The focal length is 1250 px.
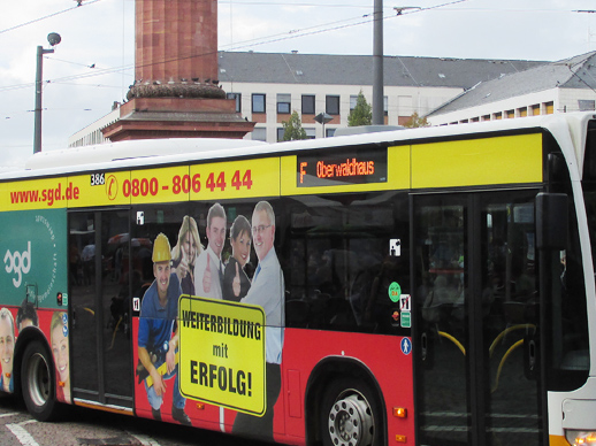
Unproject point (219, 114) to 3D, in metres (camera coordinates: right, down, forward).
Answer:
(-1.85, -2.55, 29.36)

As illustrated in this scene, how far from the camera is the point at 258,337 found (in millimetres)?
11065

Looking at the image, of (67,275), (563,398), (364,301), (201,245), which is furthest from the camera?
(67,275)

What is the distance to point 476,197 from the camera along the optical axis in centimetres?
885

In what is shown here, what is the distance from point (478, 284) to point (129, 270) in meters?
5.21

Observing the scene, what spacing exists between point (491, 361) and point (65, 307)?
6723mm

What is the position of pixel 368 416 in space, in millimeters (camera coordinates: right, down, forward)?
(558, 1527, 9883)

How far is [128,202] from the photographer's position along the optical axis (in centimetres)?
1300

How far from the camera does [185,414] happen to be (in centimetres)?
1213

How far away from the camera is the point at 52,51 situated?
3241cm

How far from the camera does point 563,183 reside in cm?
829

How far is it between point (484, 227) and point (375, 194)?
4.15ft

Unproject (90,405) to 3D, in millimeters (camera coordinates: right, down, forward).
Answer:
(-2255, 1979, 13653)

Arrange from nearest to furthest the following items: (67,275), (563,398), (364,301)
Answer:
(563,398) → (364,301) → (67,275)

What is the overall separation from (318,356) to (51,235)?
509 centimetres

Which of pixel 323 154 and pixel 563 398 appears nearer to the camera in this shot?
pixel 563 398

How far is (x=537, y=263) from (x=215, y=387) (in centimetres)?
431

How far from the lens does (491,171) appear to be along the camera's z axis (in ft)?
28.7

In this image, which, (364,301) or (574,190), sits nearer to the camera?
(574,190)

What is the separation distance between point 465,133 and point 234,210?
3034 mm

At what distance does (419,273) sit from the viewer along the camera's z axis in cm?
931

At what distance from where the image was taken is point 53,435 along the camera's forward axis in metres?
13.2

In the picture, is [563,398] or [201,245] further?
[201,245]
